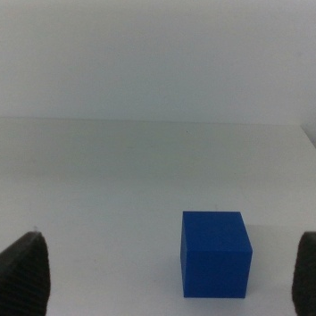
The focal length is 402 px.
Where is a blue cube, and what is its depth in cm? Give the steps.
Location: (215, 253)
Edge pixels: (216, 211), (216, 297)
Size in the image = 297 − 211 = 86 px
Real size ≈ 6.8 cm
Distance from the camera = focal length × real size / size in the image = 402 × 6.8 / 86 = 31.8 cm
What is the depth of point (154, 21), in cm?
57.4
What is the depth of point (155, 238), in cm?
39.3
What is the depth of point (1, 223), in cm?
41.1
